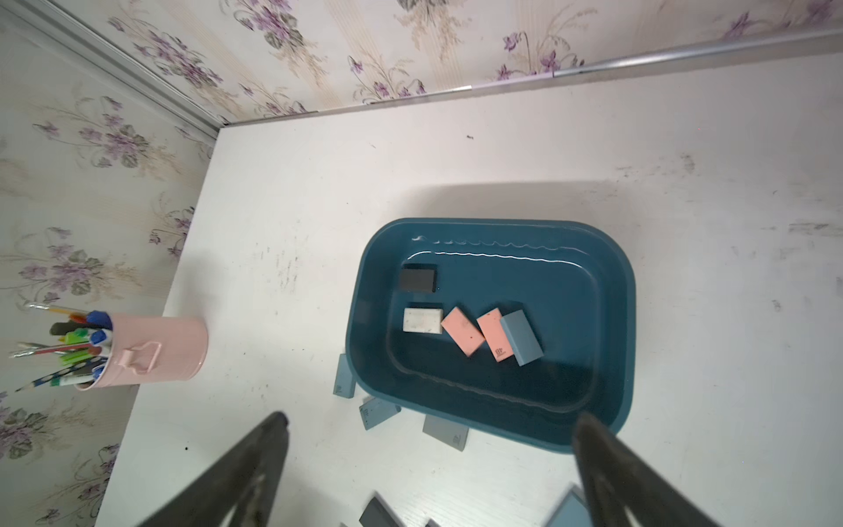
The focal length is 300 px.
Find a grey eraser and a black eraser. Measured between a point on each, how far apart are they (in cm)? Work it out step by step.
Grey eraser: at (452, 432), depth ~ 29.4 cm
Black eraser: at (417, 280), depth ~ 34.2 cm
Difference in the image plane ~ 14.3 cm
Depth difference = 34.2 - 29.4 = 4.8 cm
Straight-line distance = sqrt(difference in the image plane**2 + depth difference**2) = sqrt(14.3**2 + 4.8**2) = 15.1 cm
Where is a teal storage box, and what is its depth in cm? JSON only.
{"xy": [554, 269], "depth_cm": 29.4}
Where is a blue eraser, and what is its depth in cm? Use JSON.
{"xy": [528, 352], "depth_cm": 27.6}
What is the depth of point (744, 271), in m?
0.245
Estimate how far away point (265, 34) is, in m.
0.406
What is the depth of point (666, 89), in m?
0.301
